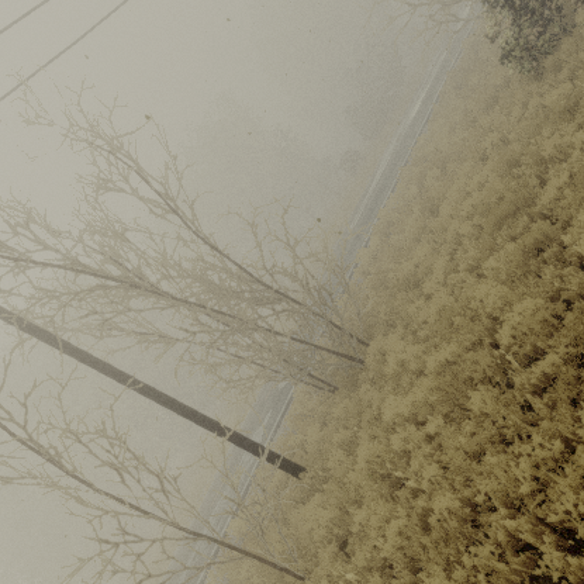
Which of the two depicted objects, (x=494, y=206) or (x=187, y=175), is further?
(x=187, y=175)

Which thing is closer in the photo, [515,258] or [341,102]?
[515,258]

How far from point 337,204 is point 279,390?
24836mm

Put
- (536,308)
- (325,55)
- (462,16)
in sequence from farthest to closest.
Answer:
(325,55) > (462,16) > (536,308)

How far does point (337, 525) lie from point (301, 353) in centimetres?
395

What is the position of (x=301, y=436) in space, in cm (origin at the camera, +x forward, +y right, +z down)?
(1191, 29, 397)

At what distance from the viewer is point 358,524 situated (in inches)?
273

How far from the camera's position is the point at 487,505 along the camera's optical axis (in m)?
5.28

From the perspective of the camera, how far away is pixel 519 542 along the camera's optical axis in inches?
177

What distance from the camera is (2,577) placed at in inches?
1168

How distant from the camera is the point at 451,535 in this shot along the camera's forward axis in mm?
4723

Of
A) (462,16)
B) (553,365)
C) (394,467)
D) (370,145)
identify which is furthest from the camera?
(370,145)

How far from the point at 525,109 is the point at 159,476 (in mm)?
11539

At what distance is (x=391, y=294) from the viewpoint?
1230 centimetres

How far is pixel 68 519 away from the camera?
32.4 meters

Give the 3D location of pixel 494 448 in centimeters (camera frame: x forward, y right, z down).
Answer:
(543, 254, 197)

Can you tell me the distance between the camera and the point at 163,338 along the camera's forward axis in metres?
12.3

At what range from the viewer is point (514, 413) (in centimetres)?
531

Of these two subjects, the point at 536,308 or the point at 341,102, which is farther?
the point at 341,102

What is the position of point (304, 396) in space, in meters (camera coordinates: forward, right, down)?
(15.25, 0.46, 3.64)

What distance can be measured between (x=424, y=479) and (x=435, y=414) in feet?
3.31

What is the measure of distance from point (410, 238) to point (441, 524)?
944 centimetres
